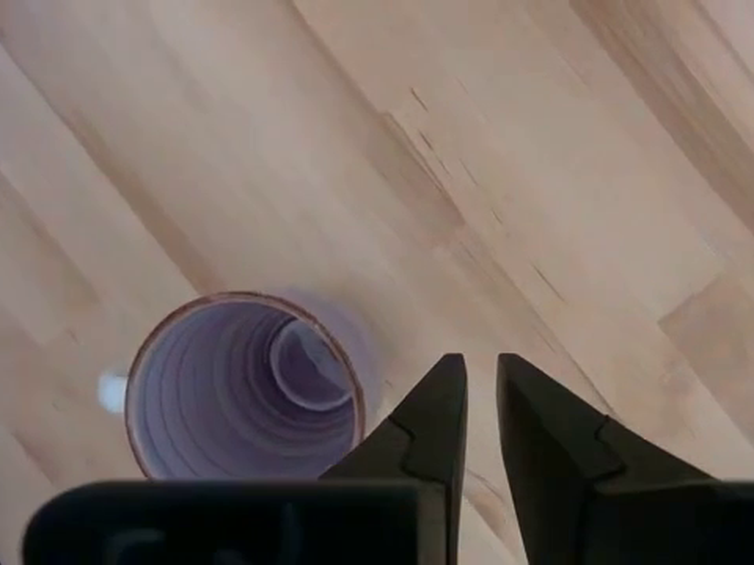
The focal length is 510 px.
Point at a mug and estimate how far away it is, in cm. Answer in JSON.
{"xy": [245, 399], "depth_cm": 24.4}
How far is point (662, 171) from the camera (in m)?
0.267
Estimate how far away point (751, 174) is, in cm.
26.6
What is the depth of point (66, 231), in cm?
28.1
